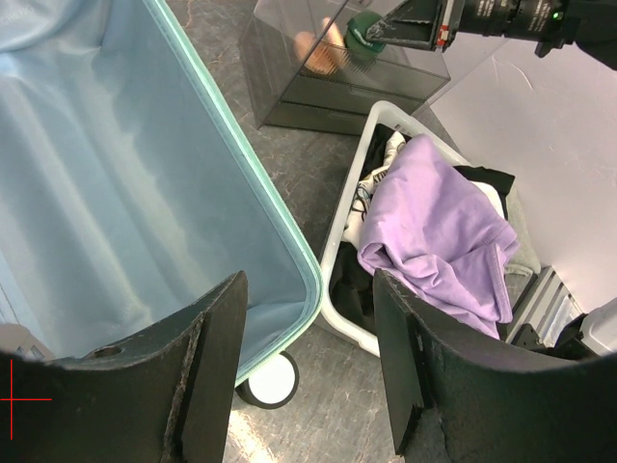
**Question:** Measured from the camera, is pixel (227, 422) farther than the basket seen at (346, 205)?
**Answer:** nope

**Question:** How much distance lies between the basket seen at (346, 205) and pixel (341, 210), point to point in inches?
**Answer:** 0.4 inches

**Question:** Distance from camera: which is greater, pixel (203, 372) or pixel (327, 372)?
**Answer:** pixel (327, 372)

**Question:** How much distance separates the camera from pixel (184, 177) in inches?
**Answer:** 15.7 inches

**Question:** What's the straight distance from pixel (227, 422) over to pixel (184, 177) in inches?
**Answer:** 12.8 inches

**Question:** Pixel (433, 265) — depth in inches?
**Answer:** 16.0 inches

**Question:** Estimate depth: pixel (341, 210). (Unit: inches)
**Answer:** 16.0 inches

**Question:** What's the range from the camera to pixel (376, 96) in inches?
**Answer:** 21.1 inches

